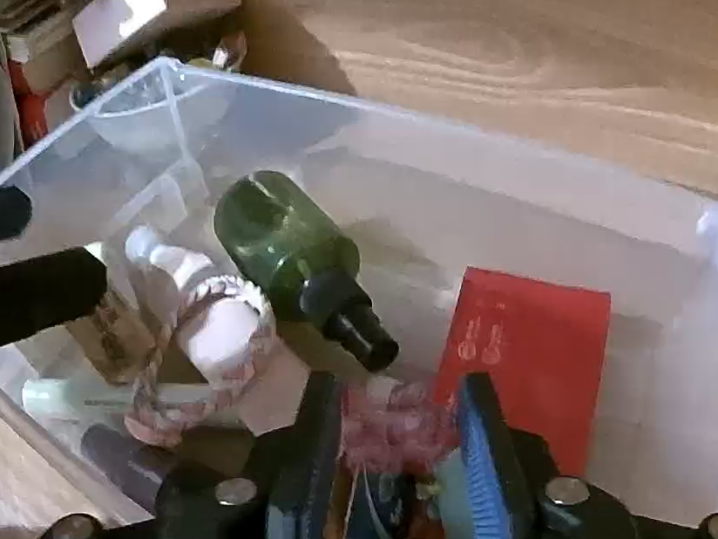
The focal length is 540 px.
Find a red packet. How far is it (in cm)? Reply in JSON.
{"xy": [536, 333], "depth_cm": 17.8}
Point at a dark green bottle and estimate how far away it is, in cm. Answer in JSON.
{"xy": [280, 239], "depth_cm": 19.4}
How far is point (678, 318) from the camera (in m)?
0.192
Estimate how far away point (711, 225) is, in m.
0.161
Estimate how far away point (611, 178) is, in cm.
16.9
